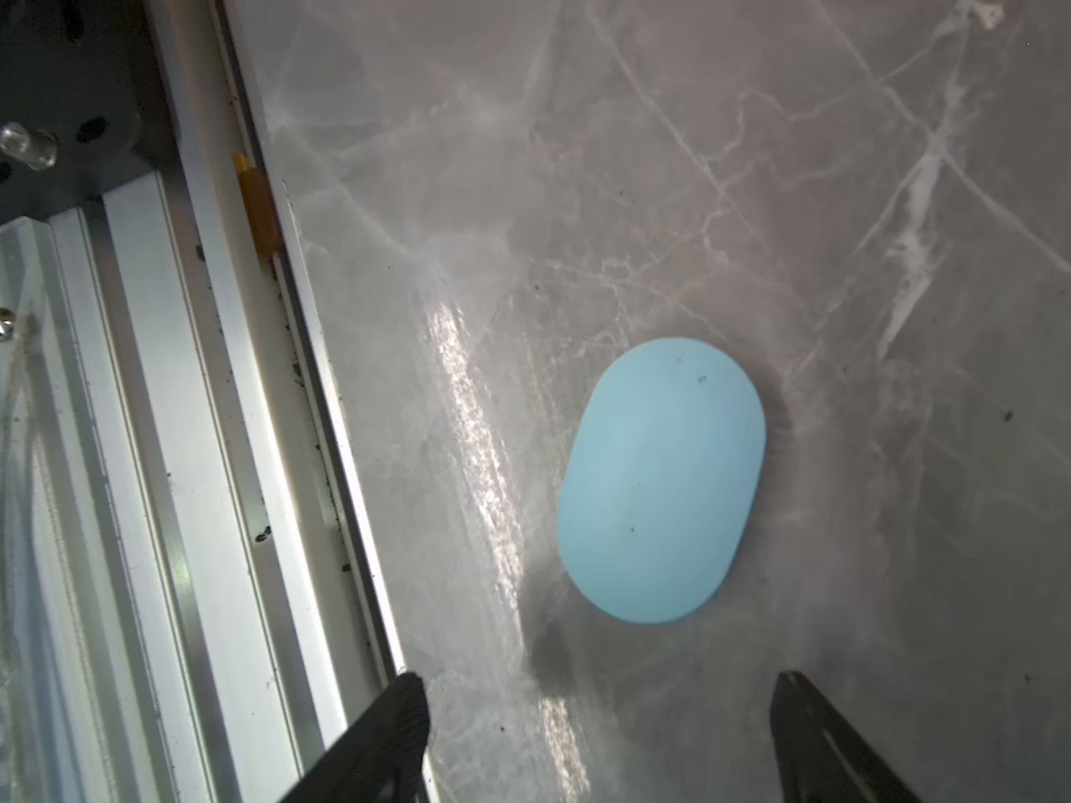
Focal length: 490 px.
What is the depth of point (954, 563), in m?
0.12
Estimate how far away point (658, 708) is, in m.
0.13
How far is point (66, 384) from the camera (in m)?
0.15
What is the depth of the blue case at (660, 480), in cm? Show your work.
Actual size ≈ 4.0 cm
Edges: (570, 455), (753, 506)
Size in pixels = √((753 - 570)² + (506 - 455)²) = 190 px
Distance from the camera = focal length · actual size / size in pixels = 490 · 4.0 / 190 = 10.3 cm
